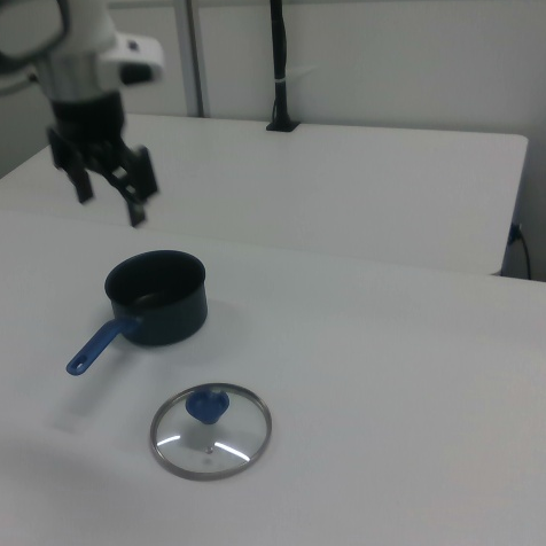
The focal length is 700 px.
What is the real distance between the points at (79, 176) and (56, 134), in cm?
5.9
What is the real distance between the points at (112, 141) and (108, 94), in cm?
5.0
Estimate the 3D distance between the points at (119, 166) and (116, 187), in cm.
2.5
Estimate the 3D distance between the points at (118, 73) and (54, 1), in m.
0.105
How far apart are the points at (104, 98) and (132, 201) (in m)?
0.118
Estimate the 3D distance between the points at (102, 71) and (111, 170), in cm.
12.1
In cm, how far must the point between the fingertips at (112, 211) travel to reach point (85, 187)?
4.8
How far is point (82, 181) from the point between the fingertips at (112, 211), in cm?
5.3
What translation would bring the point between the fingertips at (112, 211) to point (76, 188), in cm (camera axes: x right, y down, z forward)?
-4.5, -2.8, 0.4
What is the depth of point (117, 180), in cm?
77.1
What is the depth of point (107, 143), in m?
0.748
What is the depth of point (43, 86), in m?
0.706
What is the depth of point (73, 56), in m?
0.669
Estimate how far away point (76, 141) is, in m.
0.739
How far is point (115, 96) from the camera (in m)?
0.728
